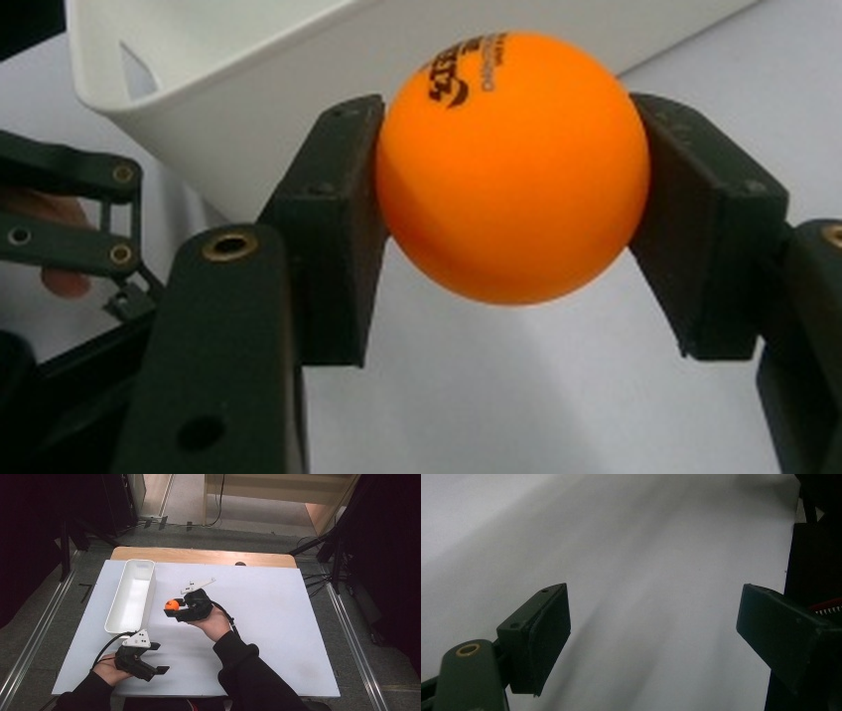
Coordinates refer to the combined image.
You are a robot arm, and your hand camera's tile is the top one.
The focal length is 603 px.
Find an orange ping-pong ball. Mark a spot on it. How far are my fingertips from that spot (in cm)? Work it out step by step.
Where the fingertips would meet: at (509, 203), depth ≈ 11.2 cm
Orange ping-pong ball: at (510, 165), depth ≈ 8.1 cm
Ahead = object depth − fingertip depth = 8.1 − 11.2 = -3.1 cm
Right of the fingertips ≈ -0.2 cm
Down from the fingertips ≈ -0.8 cm
Total distance = √(ahead² + right² + down²) = √((-3.1)² + (-0.2)² + (-0.8)²) = 3.2 cm
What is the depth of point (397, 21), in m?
0.172
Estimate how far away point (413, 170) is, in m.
0.086
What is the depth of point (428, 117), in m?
0.085
